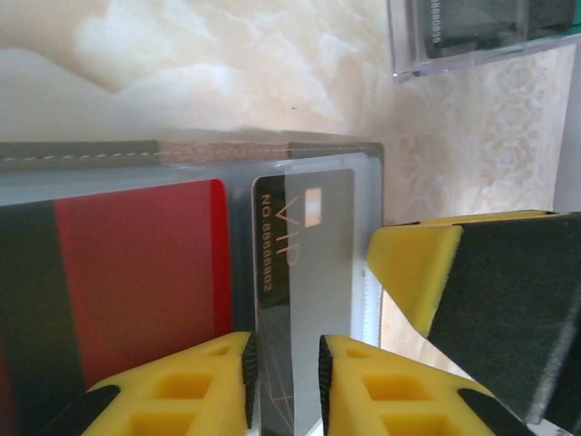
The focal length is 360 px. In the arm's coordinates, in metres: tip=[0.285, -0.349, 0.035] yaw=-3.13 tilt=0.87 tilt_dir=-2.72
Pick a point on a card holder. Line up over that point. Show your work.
Card holder: at (130, 247)
Spot straight below the gripper: (258, 337)
Gap right in the picture ≈ -0.036 m
Gap up in the picture ≈ 0.032 m
Picture right, in the arm's axes = (cos(yaw), sin(yaw)) = (cos(-3.13), sin(-3.13)) = (-1.000, -0.012)
Picture up, in the arm's axes = (-sin(yaw), cos(yaw)) = (0.012, -1.000)
Move = gap right · picture right + gap up · picture up = -0.036 · (-1.000, -0.012) + 0.032 · (0.012, -1.000) = (0.036, -0.032) m
Target = tip + move = (0.285, -0.349) + (0.036, -0.032) = (0.321, -0.381) m
Distance to move = √(0.036² + (-0.032)²) = 0.048 m
Lined up already (within 0.02 m)? 0.048 ≥ 0.02, so no
